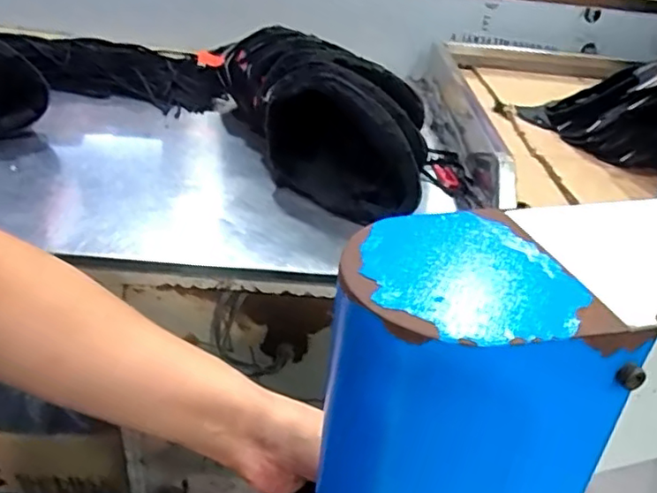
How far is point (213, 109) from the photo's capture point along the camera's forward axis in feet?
2.845

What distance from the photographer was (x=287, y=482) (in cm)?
37.5

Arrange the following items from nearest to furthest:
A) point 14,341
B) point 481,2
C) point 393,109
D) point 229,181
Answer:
1. point 14,341
2. point 393,109
3. point 229,181
4. point 481,2

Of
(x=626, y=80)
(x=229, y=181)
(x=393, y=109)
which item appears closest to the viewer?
(x=393, y=109)

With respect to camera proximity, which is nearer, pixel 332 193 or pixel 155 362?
pixel 155 362

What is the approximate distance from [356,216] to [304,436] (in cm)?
31.3

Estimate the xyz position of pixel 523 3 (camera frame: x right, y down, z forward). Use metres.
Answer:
(0.342, -0.426, 1.036)

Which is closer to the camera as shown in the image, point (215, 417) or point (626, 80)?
point (215, 417)

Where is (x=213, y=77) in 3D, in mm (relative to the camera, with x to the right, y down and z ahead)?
(-173, -254, 906)

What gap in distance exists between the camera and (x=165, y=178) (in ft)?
2.290

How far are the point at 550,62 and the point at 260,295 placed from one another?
0.733 meters

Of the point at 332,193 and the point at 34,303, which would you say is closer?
the point at 34,303

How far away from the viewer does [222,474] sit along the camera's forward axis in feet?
2.345

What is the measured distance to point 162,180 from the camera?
691 millimetres

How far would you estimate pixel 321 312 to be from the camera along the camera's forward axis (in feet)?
1.934

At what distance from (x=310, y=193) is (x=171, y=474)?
1.219ft

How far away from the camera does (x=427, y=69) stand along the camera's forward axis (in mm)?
1015

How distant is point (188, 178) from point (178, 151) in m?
0.086

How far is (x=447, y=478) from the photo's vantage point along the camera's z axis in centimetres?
24.4

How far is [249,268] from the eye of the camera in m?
0.564

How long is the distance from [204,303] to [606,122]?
21.21 inches

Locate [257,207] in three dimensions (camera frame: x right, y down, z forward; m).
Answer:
(-0.077, -0.043, 0.652)

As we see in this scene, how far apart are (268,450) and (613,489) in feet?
0.832
